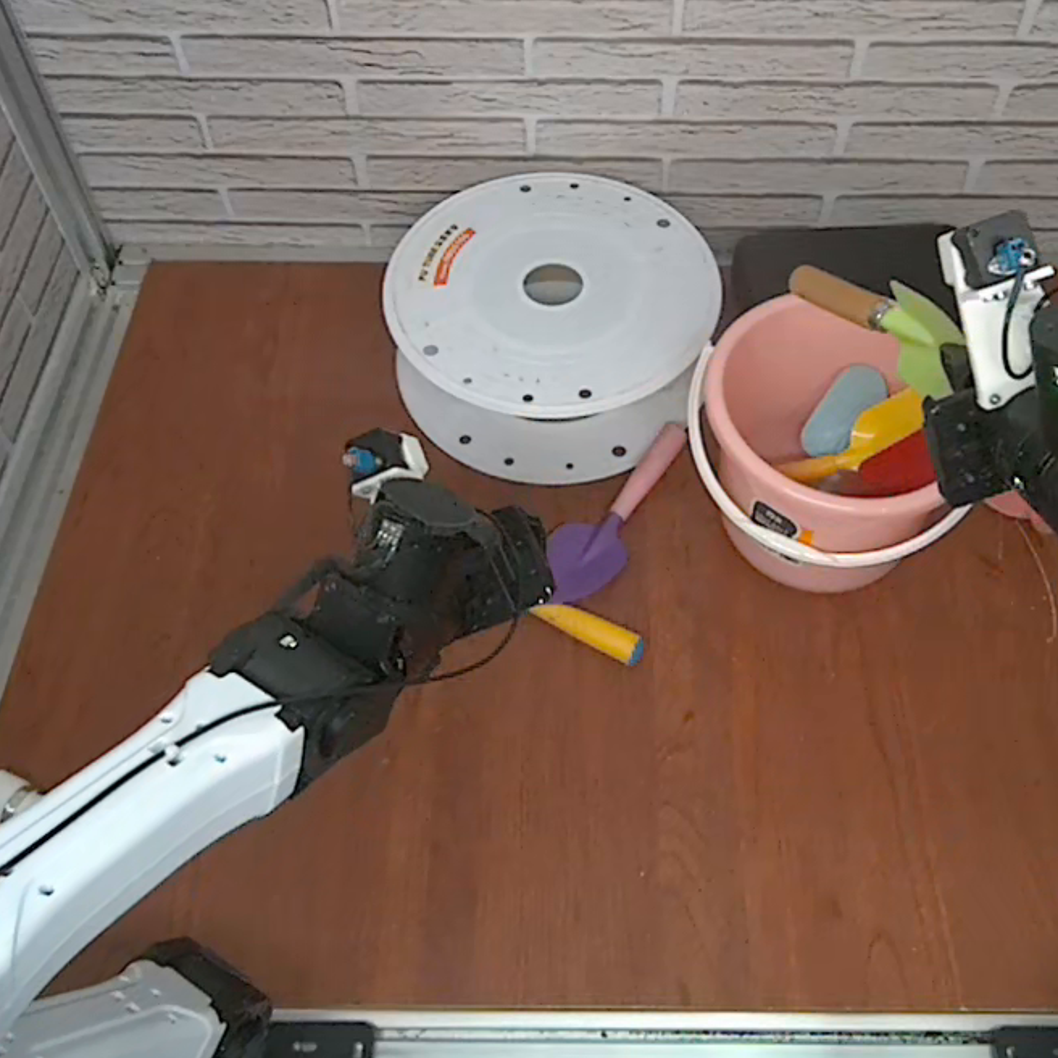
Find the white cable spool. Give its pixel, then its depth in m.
(542, 331), 1.046 m
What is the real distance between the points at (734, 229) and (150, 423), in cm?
61.3
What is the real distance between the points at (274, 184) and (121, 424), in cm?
28.5
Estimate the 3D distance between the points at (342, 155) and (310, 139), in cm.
3.5
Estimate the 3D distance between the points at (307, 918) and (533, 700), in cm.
22.3
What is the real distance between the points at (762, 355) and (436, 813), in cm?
42.8
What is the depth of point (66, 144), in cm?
114.5
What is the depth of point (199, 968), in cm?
67.3
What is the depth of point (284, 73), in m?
1.095
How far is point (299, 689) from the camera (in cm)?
58.5
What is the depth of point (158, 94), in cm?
111.4
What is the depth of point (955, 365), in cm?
60.8
